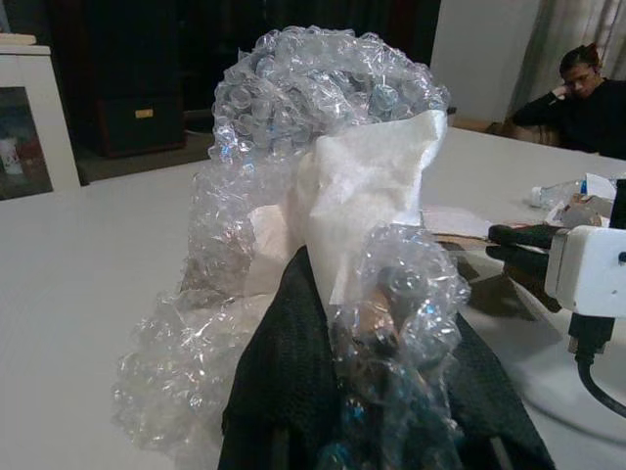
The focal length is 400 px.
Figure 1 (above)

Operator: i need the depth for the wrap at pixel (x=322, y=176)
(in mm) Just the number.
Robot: 89
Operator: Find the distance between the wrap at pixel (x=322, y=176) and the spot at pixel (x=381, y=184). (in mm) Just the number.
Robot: 15
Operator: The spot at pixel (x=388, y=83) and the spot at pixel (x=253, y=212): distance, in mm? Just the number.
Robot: 55
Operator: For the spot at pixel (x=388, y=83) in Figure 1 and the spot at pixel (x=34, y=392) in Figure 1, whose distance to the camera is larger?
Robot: spot at pixel (x=34, y=392) in Figure 1
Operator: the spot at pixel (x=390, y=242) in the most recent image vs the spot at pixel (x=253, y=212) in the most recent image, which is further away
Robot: spot at pixel (x=253, y=212) in the most recent image
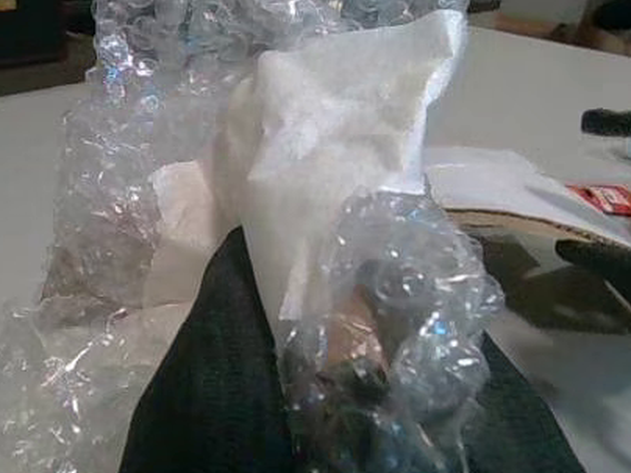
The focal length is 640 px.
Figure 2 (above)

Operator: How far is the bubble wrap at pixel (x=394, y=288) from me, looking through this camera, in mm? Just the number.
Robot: 62
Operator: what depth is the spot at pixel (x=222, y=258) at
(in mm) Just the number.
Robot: 82
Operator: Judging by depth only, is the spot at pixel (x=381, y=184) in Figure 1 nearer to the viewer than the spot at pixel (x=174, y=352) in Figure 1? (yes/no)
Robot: Yes
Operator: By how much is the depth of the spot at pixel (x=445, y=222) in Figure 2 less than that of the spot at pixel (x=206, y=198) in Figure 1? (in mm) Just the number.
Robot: 61
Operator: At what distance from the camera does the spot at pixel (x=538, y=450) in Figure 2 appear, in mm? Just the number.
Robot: 65
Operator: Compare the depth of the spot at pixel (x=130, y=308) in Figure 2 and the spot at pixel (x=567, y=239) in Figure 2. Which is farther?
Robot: spot at pixel (x=567, y=239) in Figure 2
